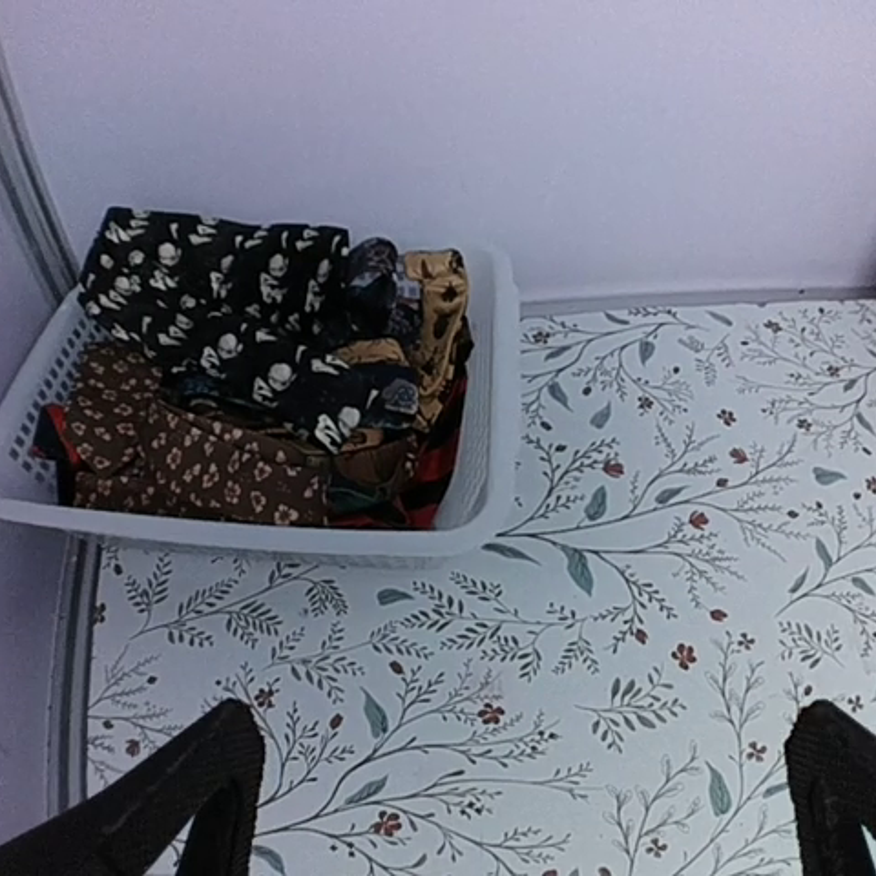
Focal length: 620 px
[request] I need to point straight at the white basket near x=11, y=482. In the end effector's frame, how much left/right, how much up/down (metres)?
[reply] 0.333m to the left, 0.077m down
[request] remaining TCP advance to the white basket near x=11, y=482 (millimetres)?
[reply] 201mm
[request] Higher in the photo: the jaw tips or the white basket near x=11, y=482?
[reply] the white basket near x=11, y=482
